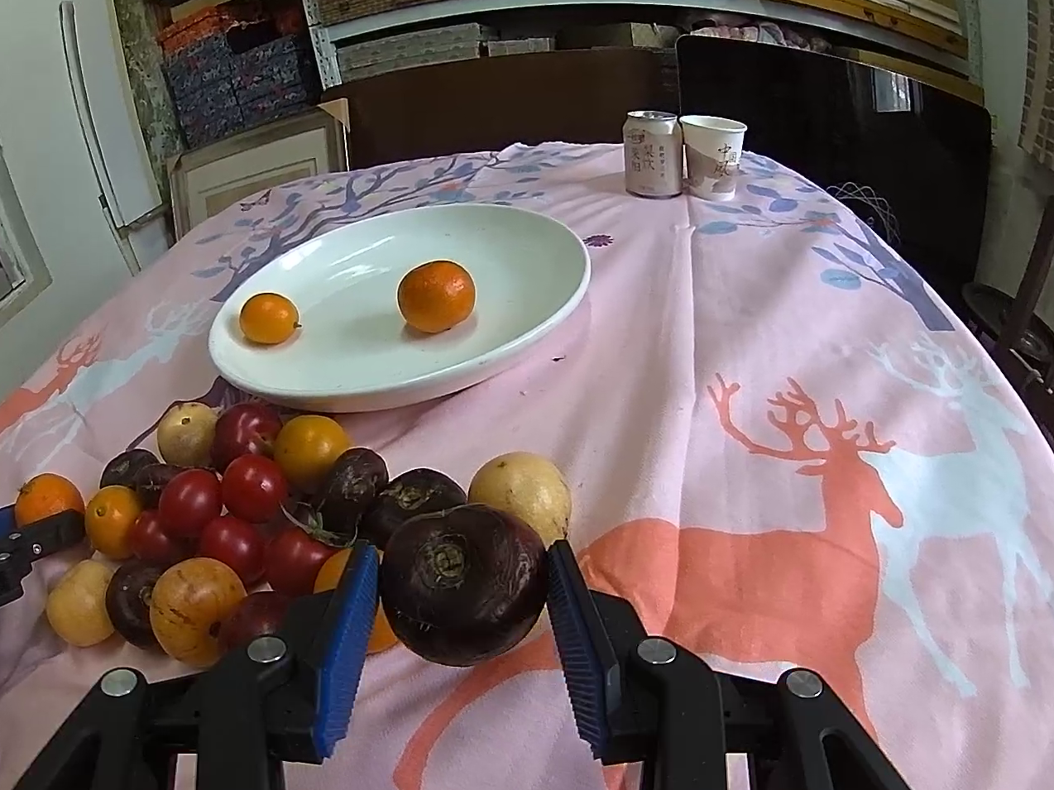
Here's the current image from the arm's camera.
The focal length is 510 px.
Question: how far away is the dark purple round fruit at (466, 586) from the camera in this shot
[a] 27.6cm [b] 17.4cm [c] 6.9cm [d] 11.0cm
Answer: [d]

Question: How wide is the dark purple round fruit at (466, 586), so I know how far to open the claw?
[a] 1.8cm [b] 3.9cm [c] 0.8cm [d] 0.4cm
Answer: [b]

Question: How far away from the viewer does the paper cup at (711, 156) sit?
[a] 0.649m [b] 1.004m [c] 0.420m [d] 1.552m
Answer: [c]

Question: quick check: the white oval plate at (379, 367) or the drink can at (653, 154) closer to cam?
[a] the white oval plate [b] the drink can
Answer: [a]

